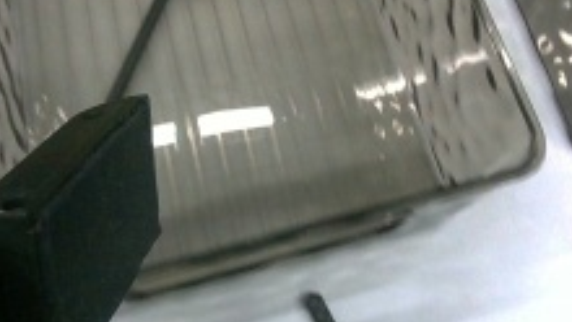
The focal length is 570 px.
When the surface at (461, 125) and the surface at (422, 154) are compared by distance to the camera, the closer is the surface at (461, 125).
By my estimate, the surface at (445, 105) is 19.7 cm from the camera.
Between the surface at (471, 84) and the surface at (204, 289), the one lying at greater depth is the surface at (204, 289).
Comparing the surface at (29, 214) with the surface at (300, 86), the nearer to the camera is the surface at (29, 214).
The estimated distance from the surface at (300, 86) to the surface at (445, 105) is 6.2 cm.
